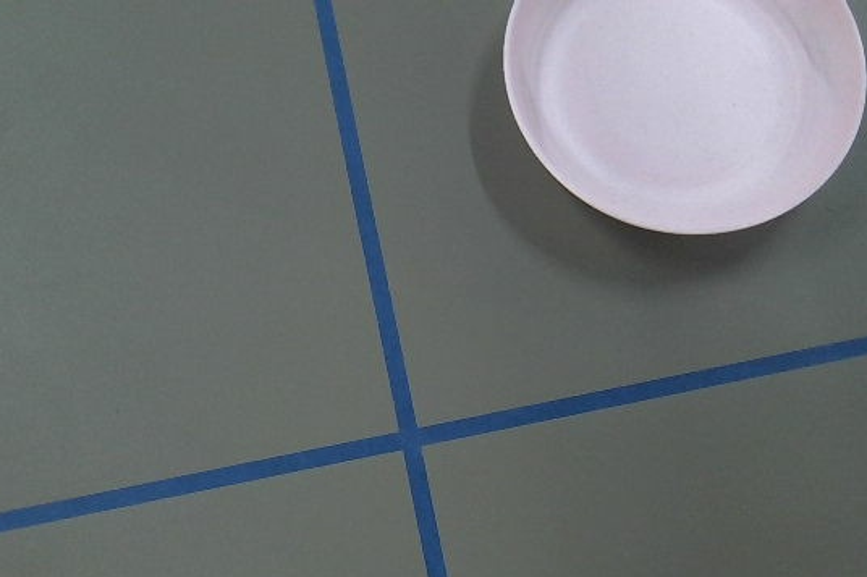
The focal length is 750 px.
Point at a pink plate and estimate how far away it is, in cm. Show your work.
Pixel: (681, 105)
Edges: (515, 117), (861, 117)
Size in pixels = 861 - 515 = 346 px
Physical size ≈ 18.9 cm
Distance = focal length × physical size / size in pixels = 750 × 18.9 / 346 = 41.0 cm
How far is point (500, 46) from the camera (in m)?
0.44
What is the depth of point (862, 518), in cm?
40.3
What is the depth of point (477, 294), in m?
0.42
